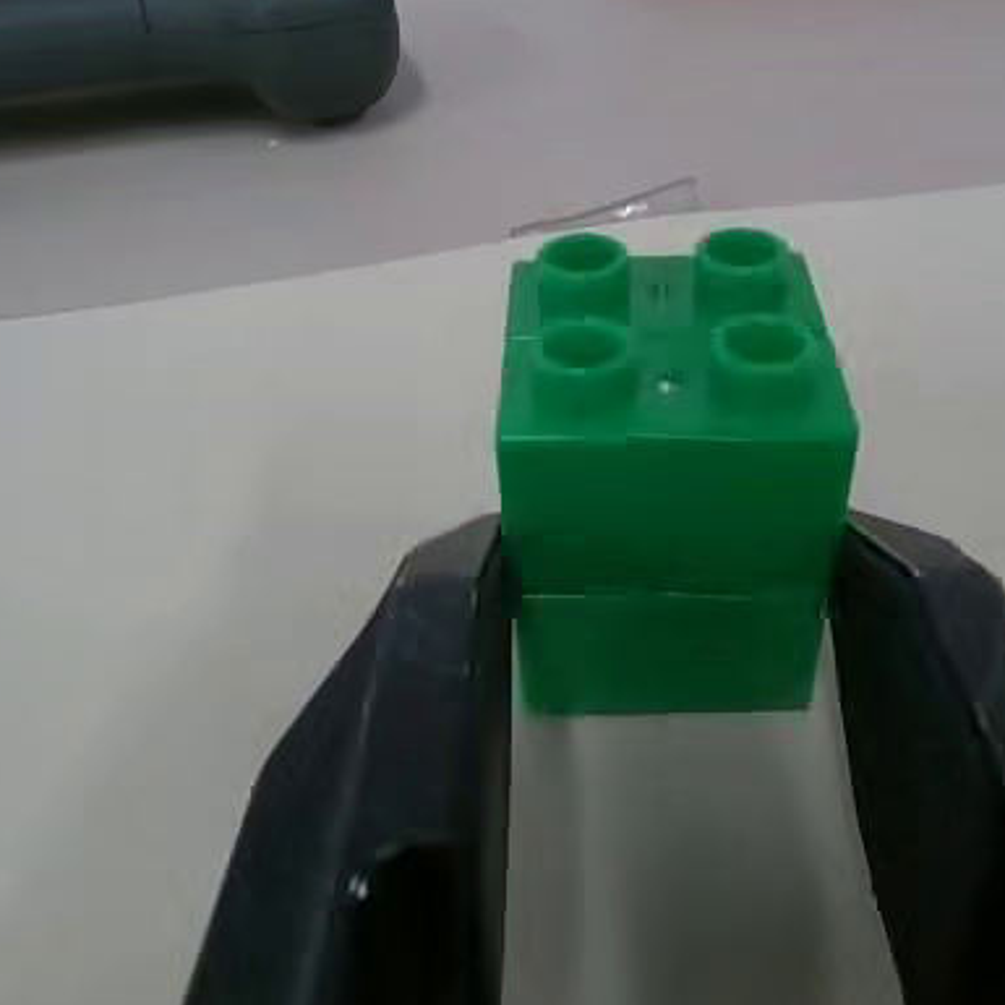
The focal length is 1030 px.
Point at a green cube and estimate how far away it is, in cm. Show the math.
Location: (669, 473)
Opposite edges: (499, 471), (852, 471)
Size in the image = 852 - 499 = 353 px
True size ≈ 3.1 cm
Depth = focal length × true size / size in the image = 1030 × 3.1 / 353 = 9.0 cm
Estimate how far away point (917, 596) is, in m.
0.081
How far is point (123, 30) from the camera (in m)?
0.239
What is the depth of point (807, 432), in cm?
8.6
